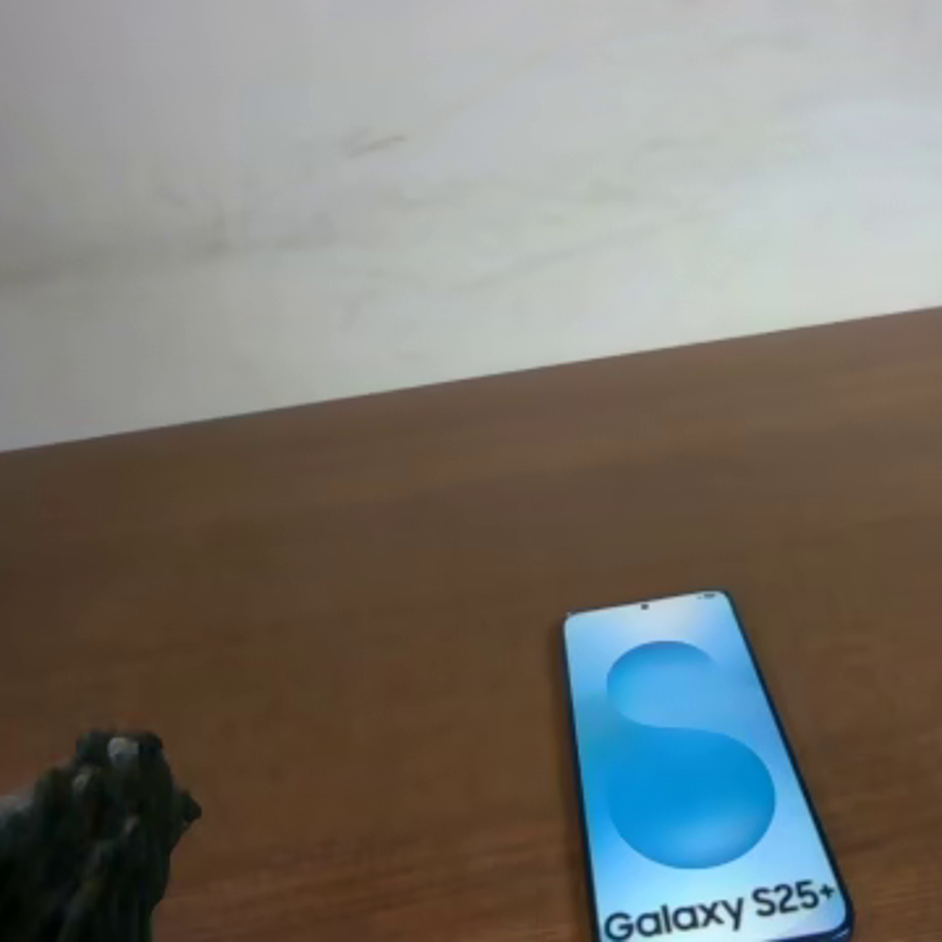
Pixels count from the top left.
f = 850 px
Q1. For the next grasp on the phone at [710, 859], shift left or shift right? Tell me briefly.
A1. Easy: right.

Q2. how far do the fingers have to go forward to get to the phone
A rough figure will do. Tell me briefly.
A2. Approx. 0.12 metres.

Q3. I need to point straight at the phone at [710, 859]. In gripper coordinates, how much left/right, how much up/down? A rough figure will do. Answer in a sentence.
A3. Move 0.04 metres right and 0.16 metres down.

